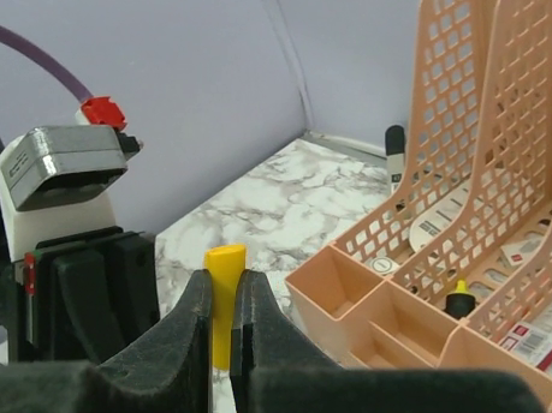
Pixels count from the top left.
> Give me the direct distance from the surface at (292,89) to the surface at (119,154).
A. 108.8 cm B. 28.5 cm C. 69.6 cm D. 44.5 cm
C. 69.6 cm
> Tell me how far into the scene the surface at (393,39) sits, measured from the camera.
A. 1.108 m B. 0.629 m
B. 0.629 m
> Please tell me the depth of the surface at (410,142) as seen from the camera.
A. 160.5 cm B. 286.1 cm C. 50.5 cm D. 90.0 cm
C. 50.5 cm
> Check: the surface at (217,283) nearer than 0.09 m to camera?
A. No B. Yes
A. No
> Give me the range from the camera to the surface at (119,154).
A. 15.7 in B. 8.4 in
B. 8.4 in
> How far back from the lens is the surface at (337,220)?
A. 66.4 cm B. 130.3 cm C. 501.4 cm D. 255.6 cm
A. 66.4 cm
